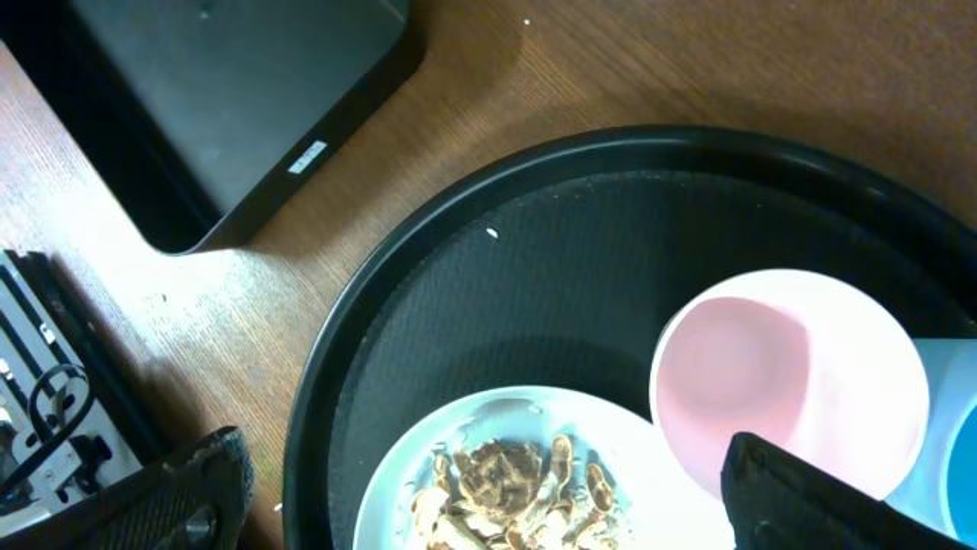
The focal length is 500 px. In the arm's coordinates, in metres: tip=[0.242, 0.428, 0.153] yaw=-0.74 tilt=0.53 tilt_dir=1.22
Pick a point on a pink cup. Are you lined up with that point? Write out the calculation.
Pink cup: pixel (788, 364)
Spot straight below the gripper: (552, 360)
Offset right in the image ≈ 0.104 m
Offset up in the image ≈ 0.003 m
Image right, in the arm's axes = (cos(yaw), sin(yaw)) = (cos(-0.74), sin(-0.74)) = (0.738, -0.674)
Image up, in the arm's axes = (-sin(yaw), cos(yaw)) = (0.674, 0.738)
Move = offset right × image right + offset up × image up = 0.104 × (0.738, -0.674) + 0.003 × (0.674, 0.738) = (0.079, -0.068) m
Target = tip + move = (0.242, 0.428) + (0.079, -0.068) = (0.321, 0.360) m
Length of the move = √(0.079² + (-0.068)²) = 0.104 m
Lined up (within 0.02 m)? 0.104 ≥ 0.02, so no
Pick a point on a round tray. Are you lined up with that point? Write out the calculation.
Round tray: pixel (521, 289)
Spot straight below the gripper: (552, 360)
Offset right in the image ≈ -0.015 m
Offset up in the image ≈ 0.036 m
Image right, in the arm's axes = (cos(yaw), sin(yaw)) = (cos(-0.74), sin(-0.74)) = (0.738, -0.674)
Image up, in the arm's axes = (-sin(yaw), cos(yaw)) = (0.674, 0.738)
Move = offset right × image right + offset up × image up = -0.015 × (0.738, -0.674) + 0.036 × (0.674, 0.738) = (0.013, 0.037) m
Target = tip + move = (0.242, 0.428) + (0.013, 0.037) = (0.255, 0.465) m
Length of the move = √(0.013² + 0.037²) = 0.039 m
Lined up (within 0.02 m)? 0.039 ≥ 0.02, so no
